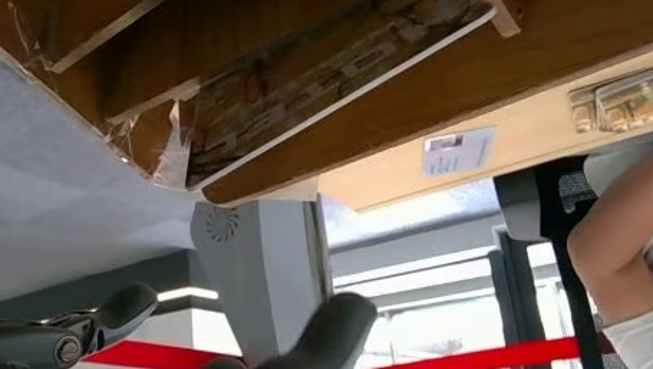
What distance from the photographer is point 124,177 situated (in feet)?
7.689

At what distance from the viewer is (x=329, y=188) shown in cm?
59.0

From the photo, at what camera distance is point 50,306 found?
12.237 feet

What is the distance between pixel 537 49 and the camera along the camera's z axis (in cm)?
14.6

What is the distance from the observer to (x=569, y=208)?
1.200 m

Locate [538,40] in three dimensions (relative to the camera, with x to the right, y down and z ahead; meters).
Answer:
(0.044, -0.030, 0.146)

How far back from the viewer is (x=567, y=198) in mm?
1220

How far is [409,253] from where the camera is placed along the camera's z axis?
3.647m

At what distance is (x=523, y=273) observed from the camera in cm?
362.3

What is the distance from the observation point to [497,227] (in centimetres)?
352.5
